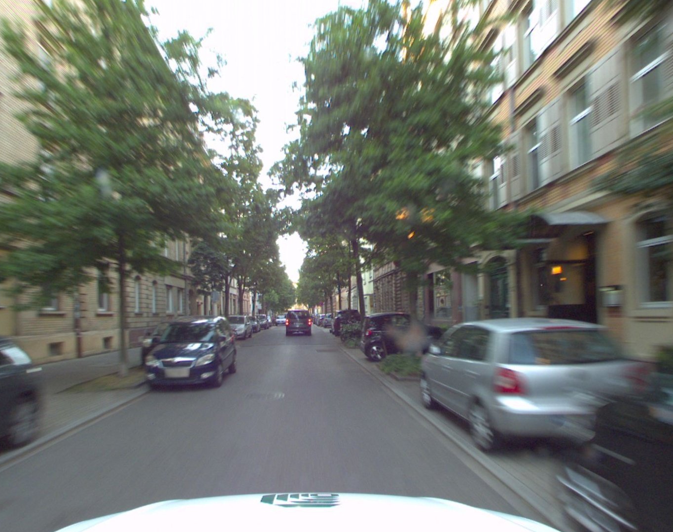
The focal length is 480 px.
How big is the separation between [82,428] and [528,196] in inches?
501

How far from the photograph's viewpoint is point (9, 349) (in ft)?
18.6

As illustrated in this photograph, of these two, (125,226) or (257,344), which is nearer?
(125,226)

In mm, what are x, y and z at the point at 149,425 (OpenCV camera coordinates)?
(-2765, 2325, 6629)

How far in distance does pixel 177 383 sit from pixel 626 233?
31.9 feet

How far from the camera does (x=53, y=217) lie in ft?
30.2

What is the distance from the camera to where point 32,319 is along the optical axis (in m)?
14.0

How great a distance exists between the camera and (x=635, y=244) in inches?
407

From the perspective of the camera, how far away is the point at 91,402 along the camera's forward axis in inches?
339

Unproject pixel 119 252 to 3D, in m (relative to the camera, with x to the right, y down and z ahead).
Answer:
(-5.66, -0.34, 11.98)

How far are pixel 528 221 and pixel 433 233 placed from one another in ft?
7.20

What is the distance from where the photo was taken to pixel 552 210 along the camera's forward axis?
12.9m

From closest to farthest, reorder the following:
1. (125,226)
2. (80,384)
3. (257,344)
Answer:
(80,384) < (125,226) < (257,344)

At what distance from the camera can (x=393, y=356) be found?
1291 centimetres

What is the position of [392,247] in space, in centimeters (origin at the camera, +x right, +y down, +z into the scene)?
(154, -47, 1413)

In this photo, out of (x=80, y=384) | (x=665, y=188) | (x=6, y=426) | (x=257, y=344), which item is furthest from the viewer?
(x=257, y=344)

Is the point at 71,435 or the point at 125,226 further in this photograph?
the point at 125,226

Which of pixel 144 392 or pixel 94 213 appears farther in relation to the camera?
pixel 144 392

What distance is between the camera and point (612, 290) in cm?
1077

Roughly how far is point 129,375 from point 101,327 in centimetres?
804

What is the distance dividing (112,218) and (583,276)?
1129 centimetres

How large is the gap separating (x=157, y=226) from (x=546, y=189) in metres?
10.1

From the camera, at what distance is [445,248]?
11.8m
